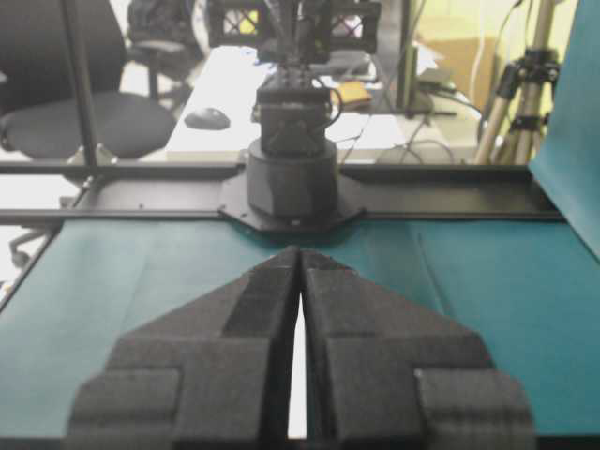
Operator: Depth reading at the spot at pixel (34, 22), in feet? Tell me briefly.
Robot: The camera is 5.4 feet from the spot at pixel (34, 22).
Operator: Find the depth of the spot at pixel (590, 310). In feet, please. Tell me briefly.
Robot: It's about 1.8 feet away.
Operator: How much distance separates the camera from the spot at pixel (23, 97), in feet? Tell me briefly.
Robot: Approximately 5.6 feet.
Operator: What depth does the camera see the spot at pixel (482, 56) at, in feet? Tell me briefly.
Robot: Estimated at 7.9 feet.
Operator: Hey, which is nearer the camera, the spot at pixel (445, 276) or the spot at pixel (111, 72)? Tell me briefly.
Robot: The spot at pixel (445, 276), it seems.
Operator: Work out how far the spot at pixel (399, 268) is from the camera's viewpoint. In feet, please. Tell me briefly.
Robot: About 1.9 feet from the camera.
